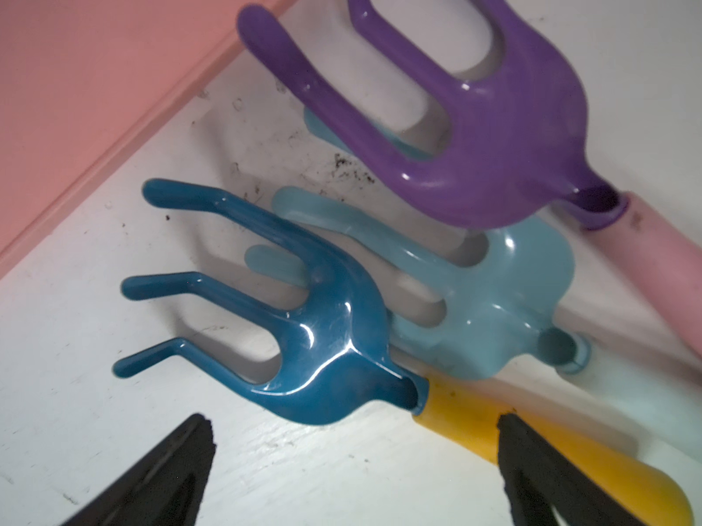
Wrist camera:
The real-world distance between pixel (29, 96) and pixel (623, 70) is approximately 21.1 cm.
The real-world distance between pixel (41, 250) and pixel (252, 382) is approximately 10.0 cm.
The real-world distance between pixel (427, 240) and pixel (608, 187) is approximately 5.8 cm.
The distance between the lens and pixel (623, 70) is 9.9 cm.
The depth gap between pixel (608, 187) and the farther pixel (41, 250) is 2.7 cm.
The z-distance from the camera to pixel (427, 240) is 11.4 cm.
